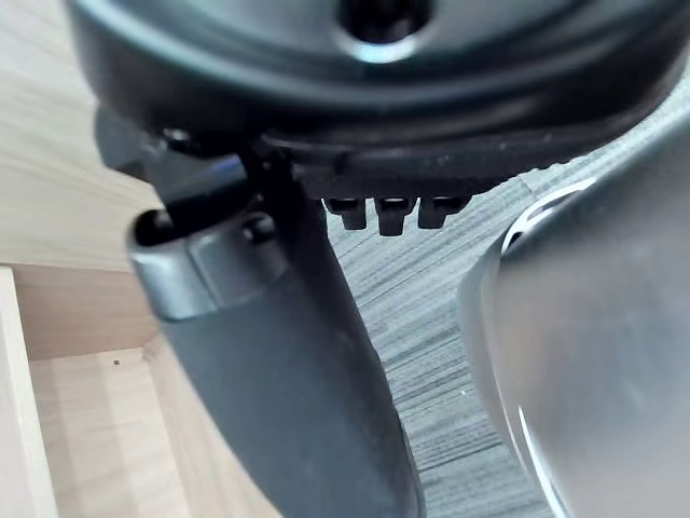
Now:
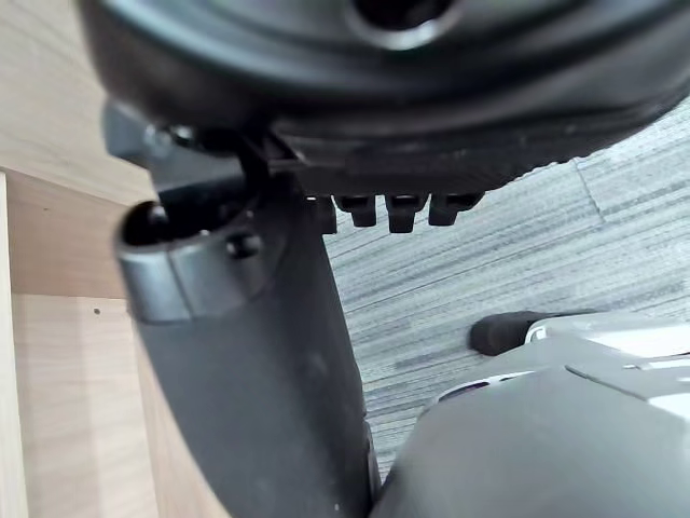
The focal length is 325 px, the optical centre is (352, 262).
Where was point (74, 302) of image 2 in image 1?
[94, 358]
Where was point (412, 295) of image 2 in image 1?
[384, 298]
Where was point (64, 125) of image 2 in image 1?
[46, 220]
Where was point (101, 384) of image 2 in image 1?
[129, 426]
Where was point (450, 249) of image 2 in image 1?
[409, 251]
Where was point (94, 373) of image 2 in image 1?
[121, 418]
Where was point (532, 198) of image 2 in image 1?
hidden
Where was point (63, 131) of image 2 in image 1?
[46, 224]
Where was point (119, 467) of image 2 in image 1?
[155, 498]
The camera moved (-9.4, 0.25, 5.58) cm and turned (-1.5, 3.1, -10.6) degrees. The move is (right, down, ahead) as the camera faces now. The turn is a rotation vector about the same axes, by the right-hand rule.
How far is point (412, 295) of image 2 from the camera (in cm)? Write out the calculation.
Match in image 1: (384, 298)
Lens distortion: small
Without the rotation = (384, 298) rotated by (1.5, -3.1, 10.6) degrees = (360, 293)
Disparity in x = 360 - 412 = -52 px
Pixels from centre = 360 - 352 = 8 px
Depth = (focal length × move right - pixels from centre × move ahead) / disparity = (325 × (-9.4) - 8 × 5.58) / (-52) = (-3055 - 44.64) / (-52) = -3099.64 / (-52) = 59.6 cm
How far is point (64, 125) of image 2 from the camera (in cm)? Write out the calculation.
Match in image 1: (46, 220)
Lens distortion: small
Without the rotation = (46, 220) rotated by (1.5, -3.1, 10.6) degrees = (24, 148)
Disparity in x = 24 - 64 = -40 px
Pixels from centre = 24 - 352 = -328 px
Depth = (focal length × move right - pixels from centre × move ahead) / disparity = (325 × (-9.4) - (-328) × 5.58) / (-40) = (-3055 - (-1830.24)) / (-40) = -1224.76 / (-40) = 30.6 cm
